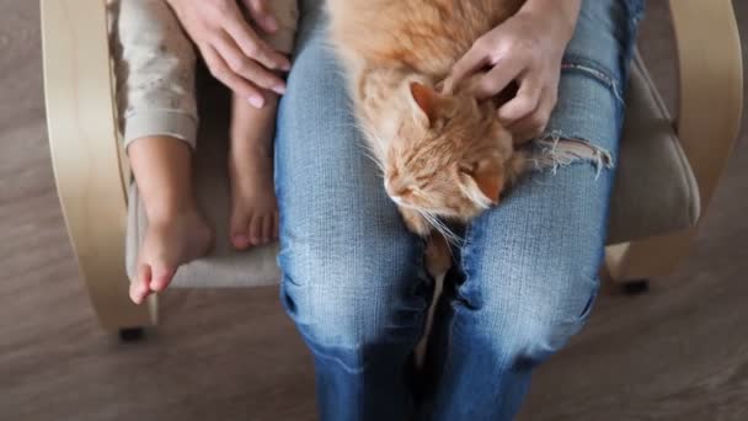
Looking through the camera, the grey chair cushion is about 111 cm away.
